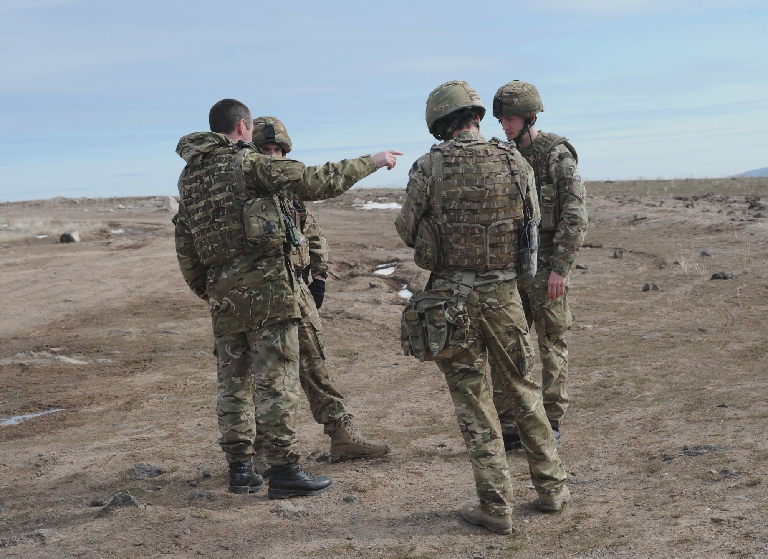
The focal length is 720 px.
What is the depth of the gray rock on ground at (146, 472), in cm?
504.3
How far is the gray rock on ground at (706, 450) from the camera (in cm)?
472.7
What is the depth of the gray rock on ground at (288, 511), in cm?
411.3
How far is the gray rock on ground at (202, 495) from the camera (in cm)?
441.0
